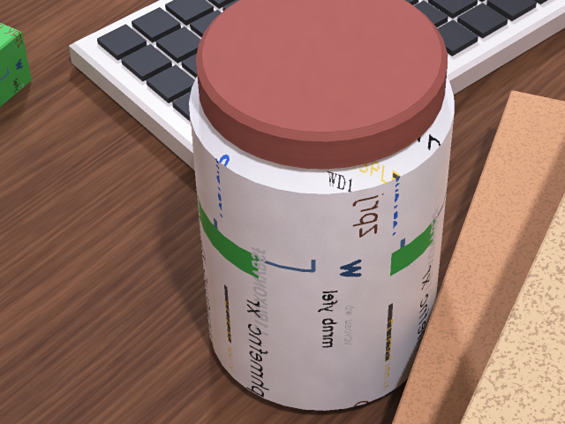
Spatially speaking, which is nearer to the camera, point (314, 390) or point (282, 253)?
point (282, 253)

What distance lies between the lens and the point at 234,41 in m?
0.420

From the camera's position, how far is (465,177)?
0.568m

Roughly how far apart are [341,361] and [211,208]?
72 mm

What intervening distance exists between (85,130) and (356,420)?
19.2cm

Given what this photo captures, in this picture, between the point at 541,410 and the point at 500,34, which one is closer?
the point at 541,410

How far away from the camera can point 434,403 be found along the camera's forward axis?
44.4cm

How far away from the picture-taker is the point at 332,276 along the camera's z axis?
428mm

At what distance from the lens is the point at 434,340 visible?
1.515 ft

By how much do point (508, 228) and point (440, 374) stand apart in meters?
0.073

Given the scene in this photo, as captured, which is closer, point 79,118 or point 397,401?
point 397,401

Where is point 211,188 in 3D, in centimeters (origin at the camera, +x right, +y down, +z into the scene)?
(-2.2, -0.7, 42.7)

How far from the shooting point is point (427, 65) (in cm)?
41.0

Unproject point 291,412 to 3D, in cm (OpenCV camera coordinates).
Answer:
(0.3, 7.2, 48.6)

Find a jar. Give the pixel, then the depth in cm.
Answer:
(320, 193), 40.2 cm

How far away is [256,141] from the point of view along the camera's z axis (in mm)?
398

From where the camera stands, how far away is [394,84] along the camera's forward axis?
0.405m

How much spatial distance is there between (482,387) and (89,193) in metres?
0.252
